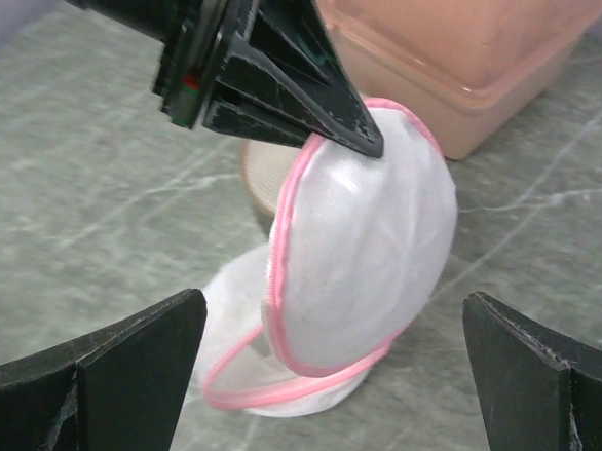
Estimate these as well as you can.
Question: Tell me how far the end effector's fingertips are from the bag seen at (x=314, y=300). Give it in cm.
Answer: 5.0 cm

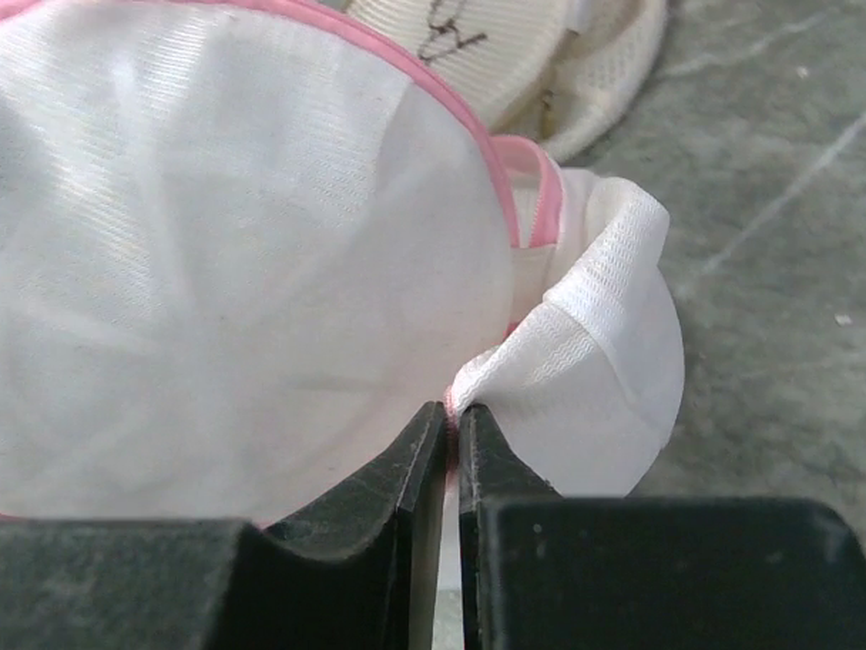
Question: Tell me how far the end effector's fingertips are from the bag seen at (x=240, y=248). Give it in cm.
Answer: 6.2 cm

